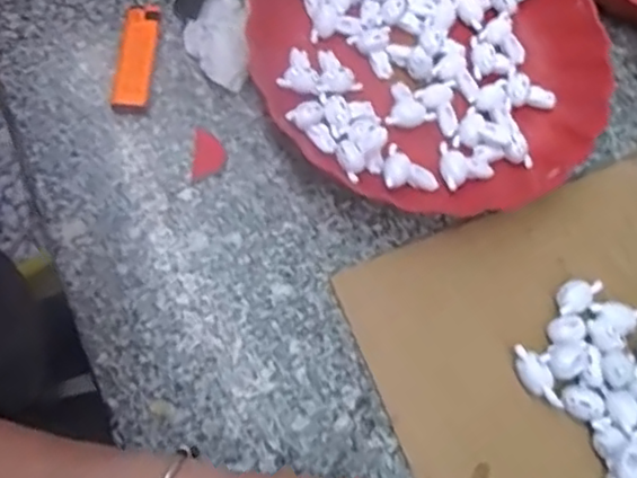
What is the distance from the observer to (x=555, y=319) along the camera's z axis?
44.6 centimetres

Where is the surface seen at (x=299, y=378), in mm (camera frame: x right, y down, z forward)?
(-11, 77, 434)

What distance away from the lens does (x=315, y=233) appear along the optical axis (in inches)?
18.16

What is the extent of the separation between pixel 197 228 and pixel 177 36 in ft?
0.475

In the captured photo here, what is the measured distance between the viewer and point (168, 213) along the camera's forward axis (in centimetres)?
45.5

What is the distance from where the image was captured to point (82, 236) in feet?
1.460

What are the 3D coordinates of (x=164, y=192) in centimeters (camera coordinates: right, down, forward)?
(-9.8, -3.2, 45.8)

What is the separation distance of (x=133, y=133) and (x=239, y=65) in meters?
0.083

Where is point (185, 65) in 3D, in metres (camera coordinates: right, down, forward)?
(-0.093, -0.123, 0.490)

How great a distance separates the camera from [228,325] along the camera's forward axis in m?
0.438

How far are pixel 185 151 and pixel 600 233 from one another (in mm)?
277

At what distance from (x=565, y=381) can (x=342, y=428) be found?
5.21 inches

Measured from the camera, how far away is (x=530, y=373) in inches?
16.79

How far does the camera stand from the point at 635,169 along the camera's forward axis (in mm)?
493

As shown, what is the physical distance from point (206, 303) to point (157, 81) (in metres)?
0.156

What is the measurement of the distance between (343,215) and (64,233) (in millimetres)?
172

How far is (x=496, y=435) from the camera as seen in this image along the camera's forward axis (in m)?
0.428

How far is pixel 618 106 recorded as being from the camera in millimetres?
519
